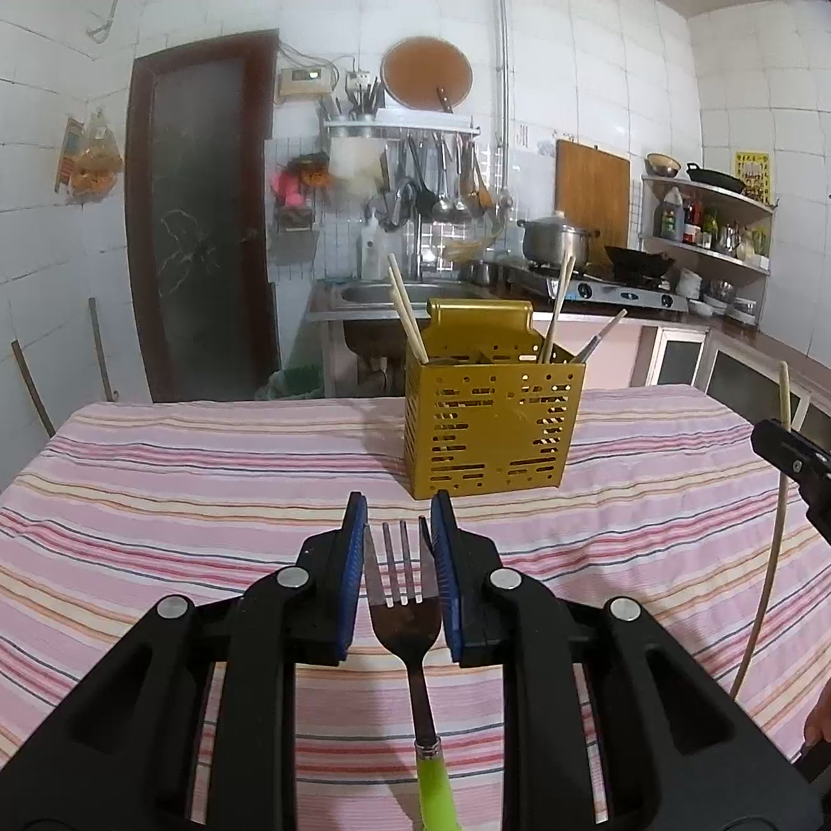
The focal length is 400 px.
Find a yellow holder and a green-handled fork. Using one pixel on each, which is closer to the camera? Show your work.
Yellow holder: pixel (488, 413), depth ≈ 32.7 cm
Green-handled fork: pixel (406, 627), depth ≈ 9.6 cm
Compare the depths: 9.6 < 32.7
Closer: green-handled fork
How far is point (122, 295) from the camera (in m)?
1.38
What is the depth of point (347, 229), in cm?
143.4
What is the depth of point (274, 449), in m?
0.41
